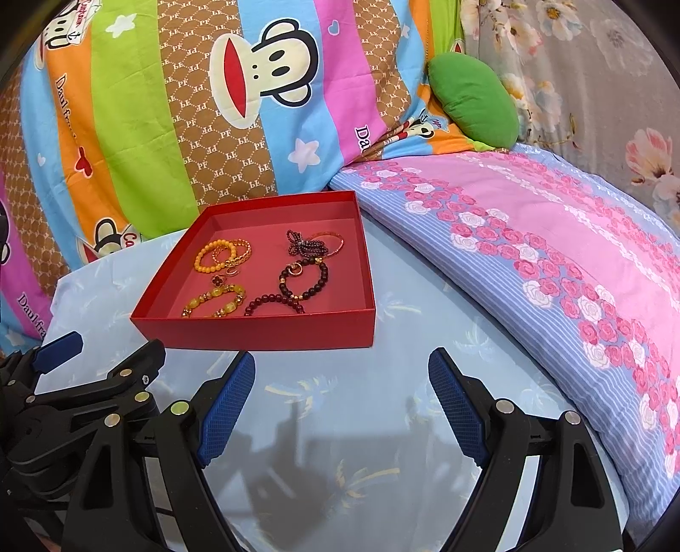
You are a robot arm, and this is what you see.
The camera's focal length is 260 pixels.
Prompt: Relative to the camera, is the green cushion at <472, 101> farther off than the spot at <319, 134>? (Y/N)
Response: Y

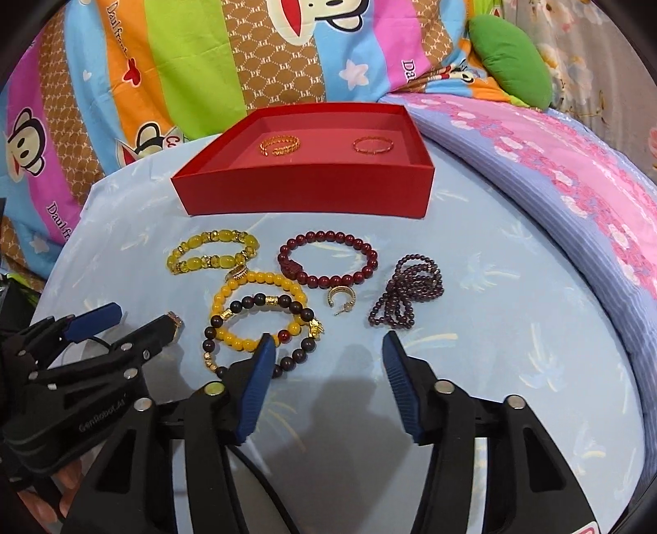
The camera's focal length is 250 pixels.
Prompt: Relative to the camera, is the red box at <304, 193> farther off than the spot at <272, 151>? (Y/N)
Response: N

